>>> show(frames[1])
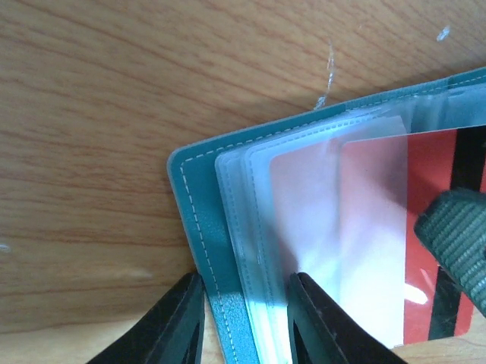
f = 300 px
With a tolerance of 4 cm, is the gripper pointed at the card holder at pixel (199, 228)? Yep
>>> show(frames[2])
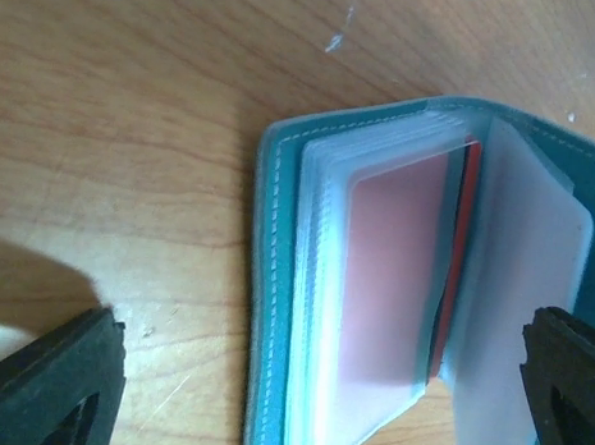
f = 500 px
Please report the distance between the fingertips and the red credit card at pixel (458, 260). 6.7 cm.
